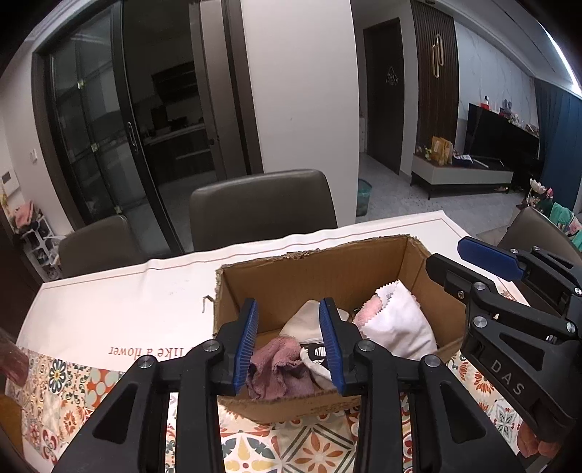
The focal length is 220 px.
shallower of the cardboard box seen at 327,269 and the spot at pixel 382,148	The cardboard box seen at 327,269.
depth of the spot at pixel 193,134	256.5 cm.
lens-to-spot at pixel 293,358 distance	23.7 cm.
3D distance between the spot at pixel 323,123 and the cardboard box seen at 327,269	110.0 cm.
closer: the spot at pixel 323,123 or the spot at pixel 219,253	The spot at pixel 219,253.
